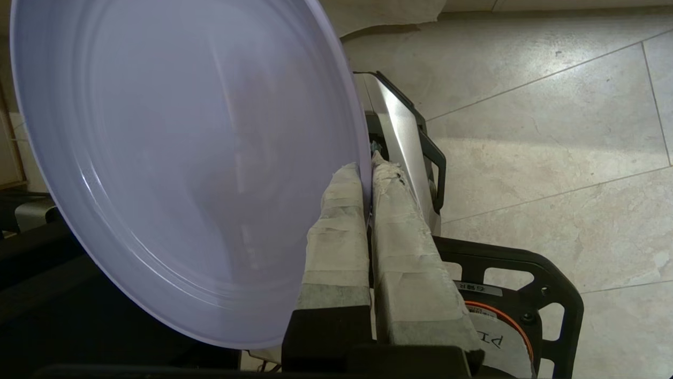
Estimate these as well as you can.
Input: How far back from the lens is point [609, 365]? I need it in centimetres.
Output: 113.7
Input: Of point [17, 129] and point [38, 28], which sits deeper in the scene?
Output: point [17, 129]
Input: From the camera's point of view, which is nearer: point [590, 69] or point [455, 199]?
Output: point [590, 69]
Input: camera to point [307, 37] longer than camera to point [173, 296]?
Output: no
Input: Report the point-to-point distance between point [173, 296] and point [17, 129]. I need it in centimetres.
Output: 209.6
